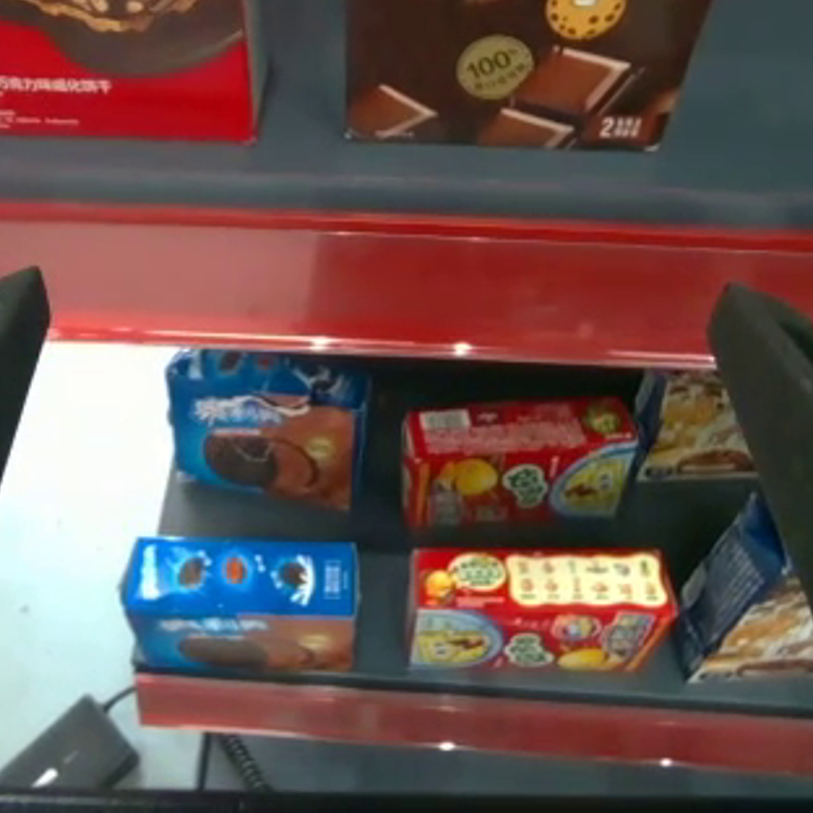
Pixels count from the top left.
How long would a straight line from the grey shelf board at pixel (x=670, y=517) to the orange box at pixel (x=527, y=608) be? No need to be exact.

about 18 centimetres

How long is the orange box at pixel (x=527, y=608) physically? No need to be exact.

about 15 centimetres

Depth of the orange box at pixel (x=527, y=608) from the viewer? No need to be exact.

about 50 centimetres

